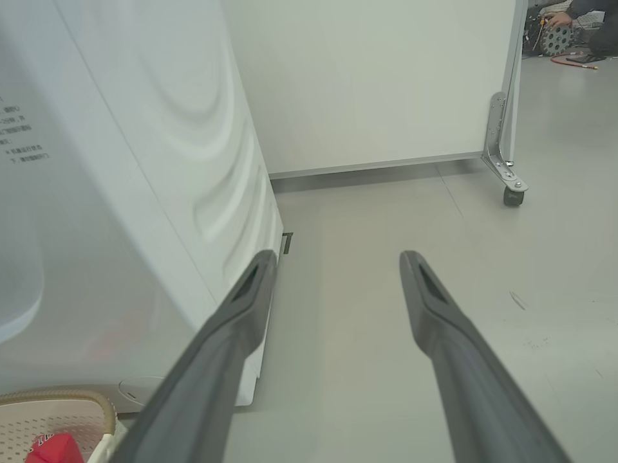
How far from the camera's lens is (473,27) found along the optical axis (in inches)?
27.16

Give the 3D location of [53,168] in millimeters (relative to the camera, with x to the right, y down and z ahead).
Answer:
(-178, -43, 227)

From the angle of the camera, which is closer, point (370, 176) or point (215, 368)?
point (215, 368)

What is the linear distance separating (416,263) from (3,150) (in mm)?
276

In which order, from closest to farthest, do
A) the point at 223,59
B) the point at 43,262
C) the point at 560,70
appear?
the point at 43,262
the point at 223,59
the point at 560,70

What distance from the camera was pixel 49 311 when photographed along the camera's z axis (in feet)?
1.047

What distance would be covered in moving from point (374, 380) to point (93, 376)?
392 mm

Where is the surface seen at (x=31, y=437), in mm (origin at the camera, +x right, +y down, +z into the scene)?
(-396, 293, 426)

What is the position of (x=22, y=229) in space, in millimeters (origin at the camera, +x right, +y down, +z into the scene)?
(-242, -1, 272)

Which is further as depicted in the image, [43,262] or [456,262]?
[456,262]

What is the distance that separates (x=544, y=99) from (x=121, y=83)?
1.711m

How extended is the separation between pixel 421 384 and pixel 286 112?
2.209 feet

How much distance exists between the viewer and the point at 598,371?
1.380 ft

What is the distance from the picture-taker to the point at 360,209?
87.7 cm

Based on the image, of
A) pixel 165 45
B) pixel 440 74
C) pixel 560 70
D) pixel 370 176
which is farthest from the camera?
pixel 560 70

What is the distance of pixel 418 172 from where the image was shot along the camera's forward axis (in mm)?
986

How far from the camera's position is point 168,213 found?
1.042ft

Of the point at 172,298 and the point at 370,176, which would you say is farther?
the point at 370,176

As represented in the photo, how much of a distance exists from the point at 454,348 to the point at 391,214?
78.6cm

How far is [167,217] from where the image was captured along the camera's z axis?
12.40 inches

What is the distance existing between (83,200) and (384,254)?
58.2cm

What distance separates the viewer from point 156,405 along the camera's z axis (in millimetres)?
60

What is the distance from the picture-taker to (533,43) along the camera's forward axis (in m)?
2.174
